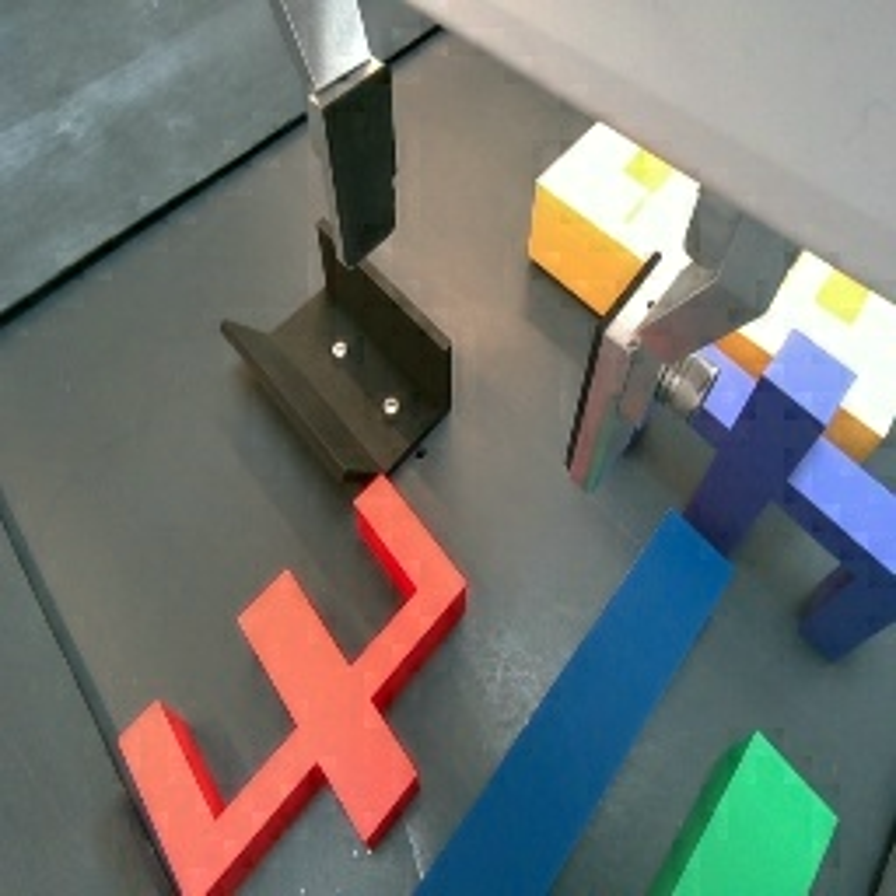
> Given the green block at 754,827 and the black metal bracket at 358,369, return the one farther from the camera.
The black metal bracket
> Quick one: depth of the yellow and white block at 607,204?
14.2 in
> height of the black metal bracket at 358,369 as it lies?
1.9 in
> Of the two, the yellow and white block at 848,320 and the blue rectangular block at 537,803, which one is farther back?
The yellow and white block
